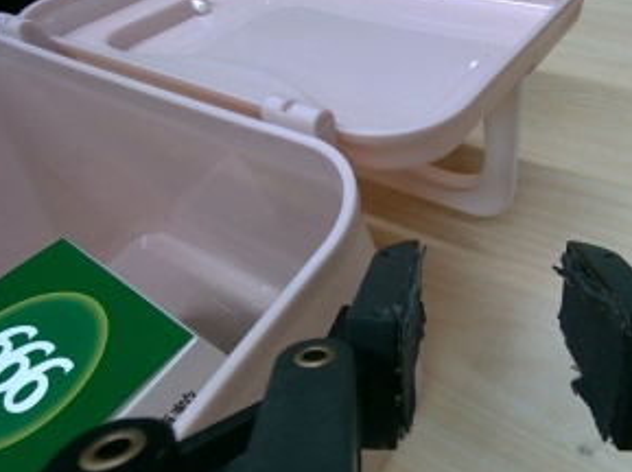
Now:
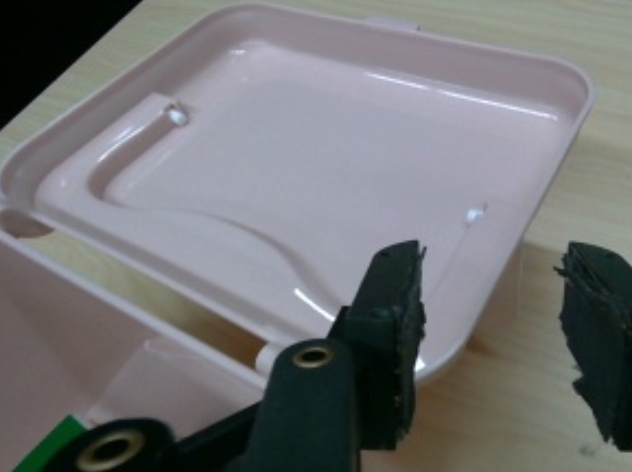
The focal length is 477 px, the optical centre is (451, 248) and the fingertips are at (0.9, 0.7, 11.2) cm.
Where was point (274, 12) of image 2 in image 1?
out of view
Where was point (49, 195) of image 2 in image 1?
[75, 38]
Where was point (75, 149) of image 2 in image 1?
[102, 13]
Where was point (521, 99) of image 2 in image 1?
out of view
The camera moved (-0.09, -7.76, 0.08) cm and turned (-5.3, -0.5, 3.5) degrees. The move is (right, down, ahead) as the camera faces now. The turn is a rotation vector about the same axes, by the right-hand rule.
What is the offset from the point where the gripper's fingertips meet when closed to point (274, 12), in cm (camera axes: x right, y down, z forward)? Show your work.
Same point in image 1: out of view, so can't triangulate
Estimated depth ≈ 25.4 cm
Right of the camera ≈ -9.5 cm
Down from the camera ≈ -12.7 cm
From the fingertips = (right, down, depth) - fingertips = (-9.5, -12.7, 25.4) - (0.9, 0.7, 11.2) = (-10.4, -13.4, 14.2) cm
Is that point where the fingertips would close? no
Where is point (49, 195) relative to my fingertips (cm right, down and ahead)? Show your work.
Same point in image 1: (75, 38)
Lens distortion: small
Corrected for the turn = (75, 38) rotated by (5.3, 0.5, -3.5) degrees = (51, 9)
Parallax in y = 9 - 195 = -186 px
Pixels from centre = 9 - 248 = -239 px
Depth = (focal length × move down - pixels from centre × move ahead) / parallax = (477 × (-7.76) - (-239) × 0.08) / (-186) = (-3701.52 - (-19.12)) / (-186) = -3682.4 / (-186) = 19.8 cm
Right of the camera ≈ -16.9 cm
Down from the camera ≈ -2.2 cm
From the fingertips = (right, down, depth) - fingertips = (-16.9, -2.2, 19.8) - (0.9, 0.7, 11.2) = (-17.8, -2.9, 8.6) cm
Is that point where the fingertips would close? no
